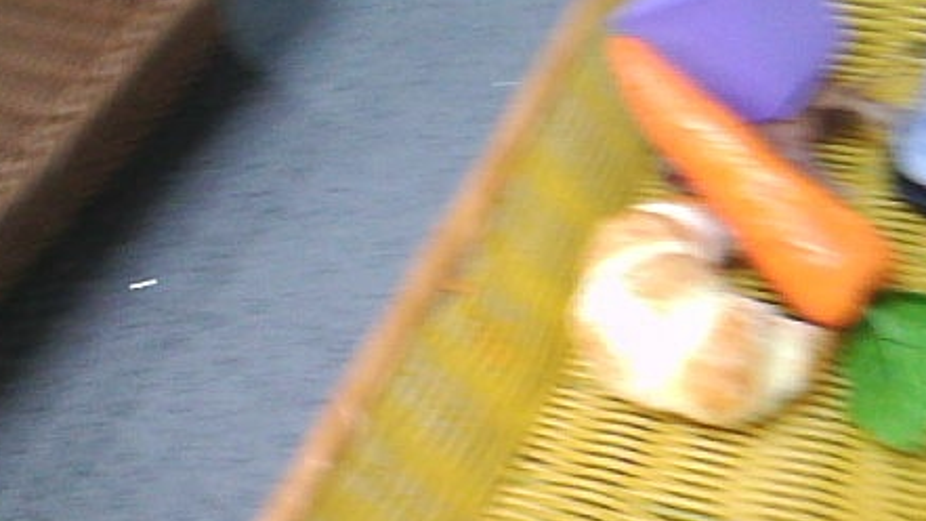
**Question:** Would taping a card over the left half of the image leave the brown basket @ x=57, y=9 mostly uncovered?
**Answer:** no

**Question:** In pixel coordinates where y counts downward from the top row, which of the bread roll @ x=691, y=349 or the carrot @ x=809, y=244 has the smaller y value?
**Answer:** the carrot

